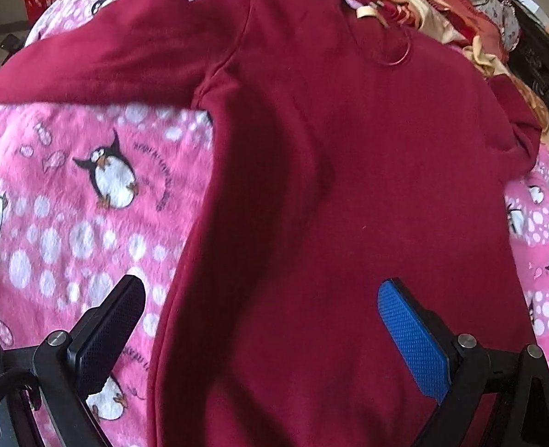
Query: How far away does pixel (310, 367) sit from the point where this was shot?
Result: 16.6 cm
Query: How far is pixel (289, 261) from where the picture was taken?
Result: 18.7 cm
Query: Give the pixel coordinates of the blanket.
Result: (49, 225)
